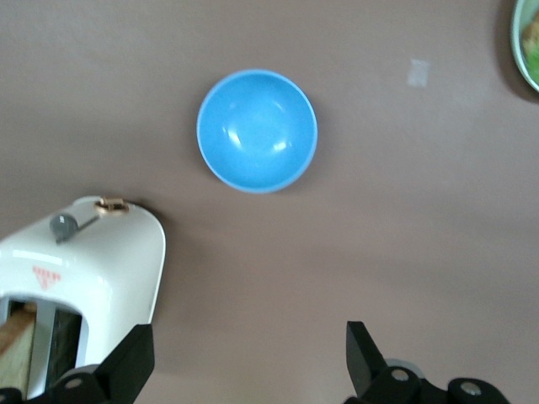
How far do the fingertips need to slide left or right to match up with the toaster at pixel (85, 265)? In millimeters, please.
The horizontal offset in the image from the tool tip to the toaster at pixel (85, 265) is 159 mm to the left.
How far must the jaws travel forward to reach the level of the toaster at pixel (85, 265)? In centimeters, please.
The gripper's remaining advance to be level with the toaster at pixel (85, 265) is 12.9 cm.
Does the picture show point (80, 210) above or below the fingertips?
In the picture, point (80, 210) is above the fingertips.
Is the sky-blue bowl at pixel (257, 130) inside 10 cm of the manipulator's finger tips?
no
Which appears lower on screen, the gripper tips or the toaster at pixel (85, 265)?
In the photo, the gripper tips appear lower than the toaster at pixel (85, 265).
